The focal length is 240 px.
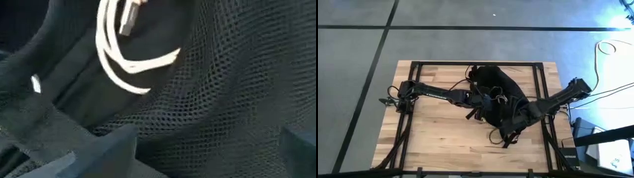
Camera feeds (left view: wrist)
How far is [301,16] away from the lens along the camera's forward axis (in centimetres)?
12.6

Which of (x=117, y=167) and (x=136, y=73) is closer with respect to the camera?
(x=117, y=167)

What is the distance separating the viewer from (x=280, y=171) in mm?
146

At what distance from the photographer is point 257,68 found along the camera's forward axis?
0.134 meters

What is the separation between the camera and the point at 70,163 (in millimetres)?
71

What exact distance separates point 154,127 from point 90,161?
76 mm

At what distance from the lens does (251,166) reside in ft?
0.469

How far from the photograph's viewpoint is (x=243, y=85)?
13.6 centimetres

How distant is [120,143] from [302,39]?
0.113 m

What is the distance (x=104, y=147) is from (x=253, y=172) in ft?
0.349

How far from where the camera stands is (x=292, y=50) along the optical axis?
0.128 metres

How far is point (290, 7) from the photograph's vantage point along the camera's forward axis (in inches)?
4.95

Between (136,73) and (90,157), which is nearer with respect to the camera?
(90,157)

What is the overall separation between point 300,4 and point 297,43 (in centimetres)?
2.1

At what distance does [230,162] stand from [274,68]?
0.062 metres

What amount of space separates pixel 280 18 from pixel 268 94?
0.142ft

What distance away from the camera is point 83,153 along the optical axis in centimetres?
7.7

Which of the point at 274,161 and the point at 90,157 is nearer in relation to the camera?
the point at 90,157

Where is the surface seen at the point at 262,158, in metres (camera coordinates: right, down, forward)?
(0.065, 0.043, 0.142)

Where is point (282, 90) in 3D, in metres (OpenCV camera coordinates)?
(0.073, 0.001, 0.132)

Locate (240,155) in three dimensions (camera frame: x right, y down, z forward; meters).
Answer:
(0.050, 0.040, 0.141)
